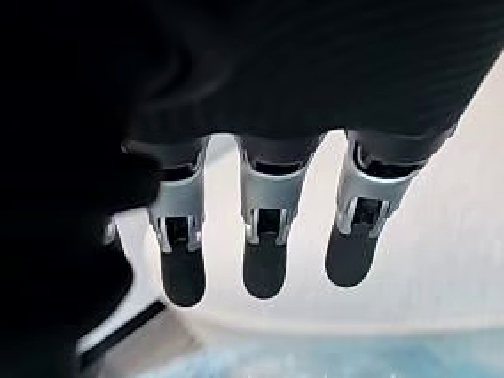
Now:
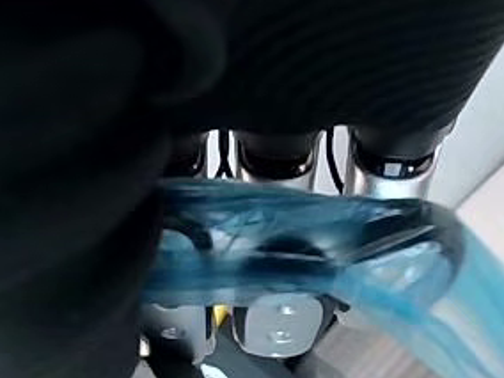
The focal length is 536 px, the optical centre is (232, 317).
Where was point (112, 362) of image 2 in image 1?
on the gripper
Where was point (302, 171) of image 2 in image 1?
on the gripper
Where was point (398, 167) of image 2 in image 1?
on the gripper
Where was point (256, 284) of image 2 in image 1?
moved
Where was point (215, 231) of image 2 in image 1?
moved
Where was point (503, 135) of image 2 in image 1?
hidden
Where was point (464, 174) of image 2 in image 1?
hidden
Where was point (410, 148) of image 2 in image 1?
on the gripper
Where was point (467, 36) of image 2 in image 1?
on the gripper
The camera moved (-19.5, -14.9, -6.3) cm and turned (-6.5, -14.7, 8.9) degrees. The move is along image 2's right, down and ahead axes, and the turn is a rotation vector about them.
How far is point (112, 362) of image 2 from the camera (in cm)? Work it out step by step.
Match in image 1: it moves with the camera, so can't triangulate
Depth by eye ≈ 7.4 cm
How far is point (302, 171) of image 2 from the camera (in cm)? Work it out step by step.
Match in image 1: it moves with the camera, so can't triangulate
Depth by eye ≈ 9.7 cm
